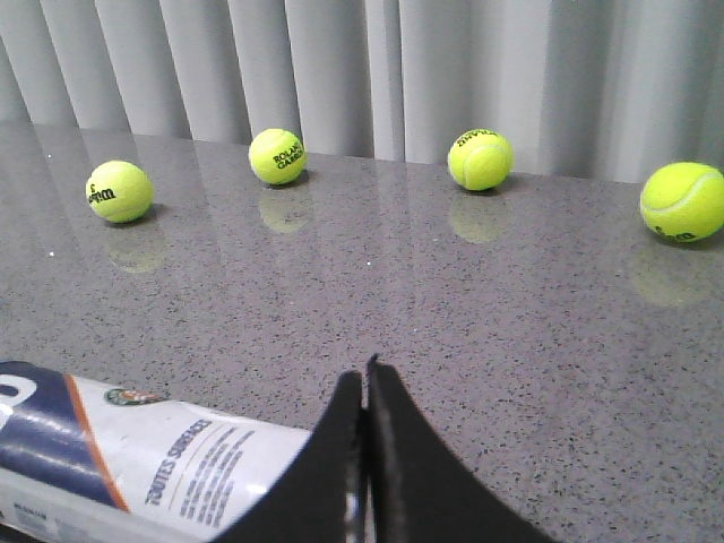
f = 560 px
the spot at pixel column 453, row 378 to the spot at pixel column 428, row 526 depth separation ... 11.5 inches
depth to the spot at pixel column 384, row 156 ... 29.4 inches
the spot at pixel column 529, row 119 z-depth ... 25.1 inches
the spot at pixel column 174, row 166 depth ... 31.1 inches
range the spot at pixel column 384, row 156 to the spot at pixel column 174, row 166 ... 11.7 inches
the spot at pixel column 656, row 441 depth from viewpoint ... 11.8 inches
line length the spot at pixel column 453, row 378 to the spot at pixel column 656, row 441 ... 4.5 inches
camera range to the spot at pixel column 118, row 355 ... 16.0 inches
